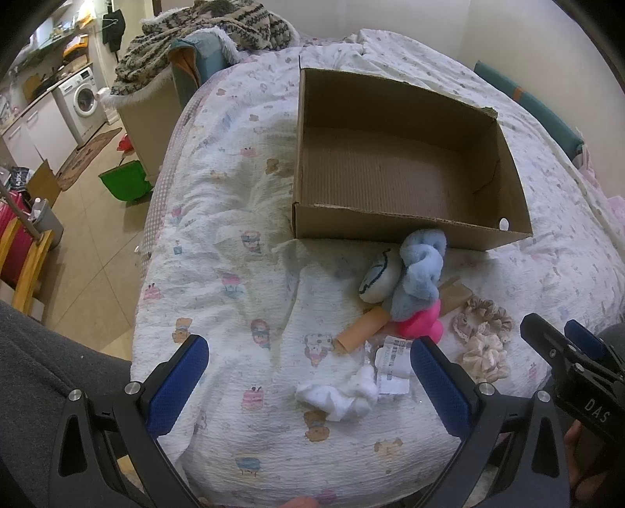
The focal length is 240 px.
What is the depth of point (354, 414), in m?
0.151
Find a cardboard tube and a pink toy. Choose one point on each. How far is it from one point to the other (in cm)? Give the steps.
Cardboard tube: pixel (365, 327), depth ~ 20.6 cm
Pink toy: pixel (424, 323), depth ~ 19.3 cm
Gap in the image plane ~ 5.2 cm
Depth gap = 20.6 - 19.3 = 1.3 cm
Distance = sqrt(gap in the image plane**2 + depth gap**2) = sqrt(5.2**2 + 1.3**2) = 5.4 cm
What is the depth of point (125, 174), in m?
0.768
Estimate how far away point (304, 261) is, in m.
0.245
